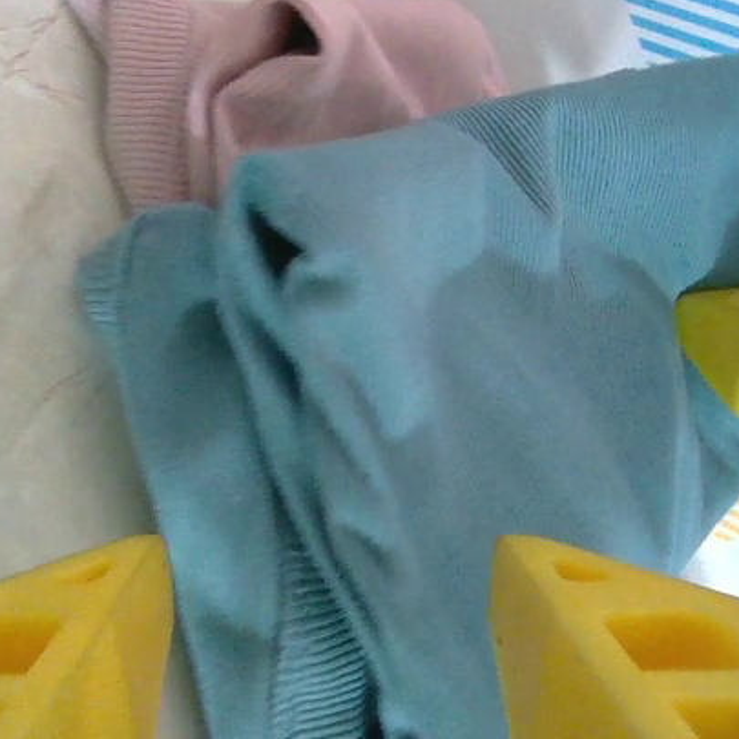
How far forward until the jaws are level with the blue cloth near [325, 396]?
roughly 3.8 centimeters
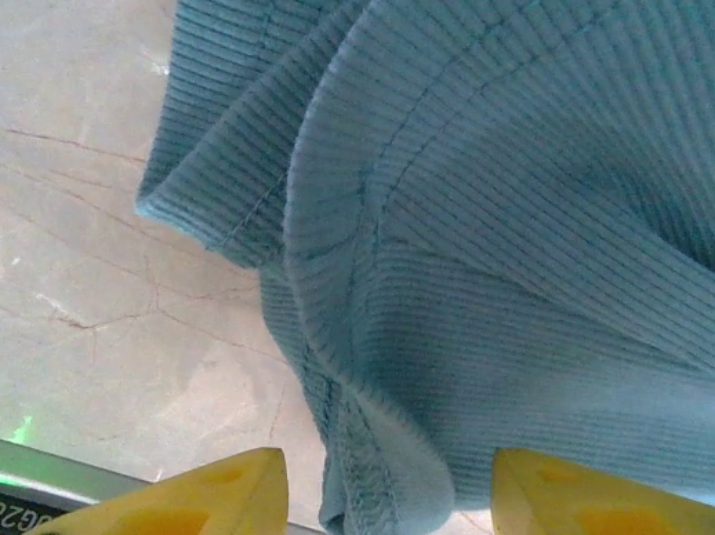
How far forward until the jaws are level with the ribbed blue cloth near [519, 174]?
roughly 1.4 centimeters
